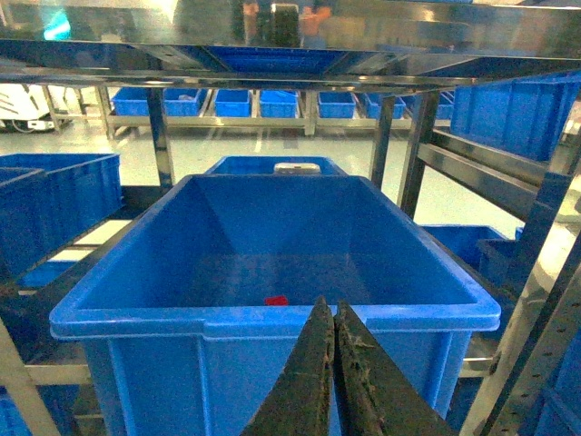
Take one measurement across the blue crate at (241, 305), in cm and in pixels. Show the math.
Actual size: about 34.7 cm
Opposite edges: (57, 305), (497, 305)
Apparent size = 497 - 57 = 440 px
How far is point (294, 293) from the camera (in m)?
0.627
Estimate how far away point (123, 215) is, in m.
1.133
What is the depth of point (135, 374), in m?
0.288
